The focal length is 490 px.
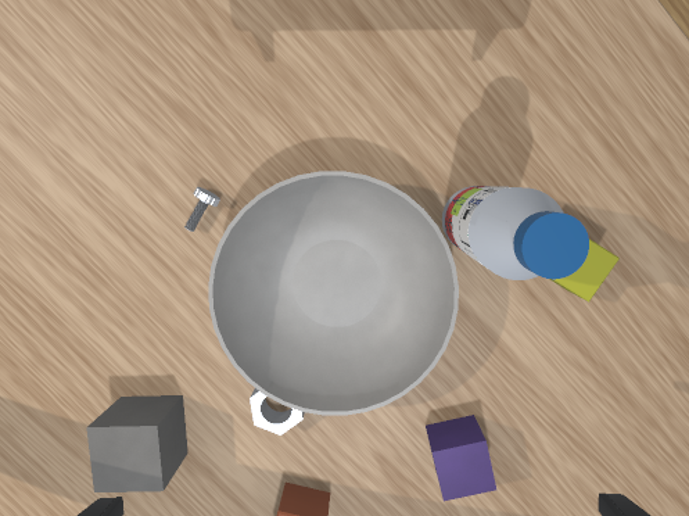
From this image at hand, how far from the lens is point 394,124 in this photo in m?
0.37

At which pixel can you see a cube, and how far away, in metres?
[137,444], 0.359 metres

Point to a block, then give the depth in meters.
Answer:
(589,272), 0.341 meters

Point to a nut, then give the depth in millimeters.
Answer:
(272,416), 395 millimeters

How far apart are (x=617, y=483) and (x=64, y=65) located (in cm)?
54.7

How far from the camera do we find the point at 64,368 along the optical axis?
40.6cm

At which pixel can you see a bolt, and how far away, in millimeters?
(201, 207), 370 millimeters

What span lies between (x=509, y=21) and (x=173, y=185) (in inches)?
10.90

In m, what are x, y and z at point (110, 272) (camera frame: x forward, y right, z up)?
(0.392, -0.184, -0.011)

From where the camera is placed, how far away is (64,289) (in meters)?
0.40

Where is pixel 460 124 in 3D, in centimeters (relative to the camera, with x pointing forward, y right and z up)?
(36.5, 8.7, 10.0)

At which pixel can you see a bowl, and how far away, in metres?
(333,293), 0.384 metres

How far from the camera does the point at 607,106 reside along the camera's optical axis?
1.177 feet

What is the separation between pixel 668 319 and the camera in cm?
38.2

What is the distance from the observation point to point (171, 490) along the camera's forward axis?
42.0cm

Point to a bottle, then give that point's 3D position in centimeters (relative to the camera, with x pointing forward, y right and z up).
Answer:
(513, 232), at (23.6, 8.2, 1.3)

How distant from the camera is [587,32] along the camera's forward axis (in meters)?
0.35

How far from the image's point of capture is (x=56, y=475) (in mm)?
421
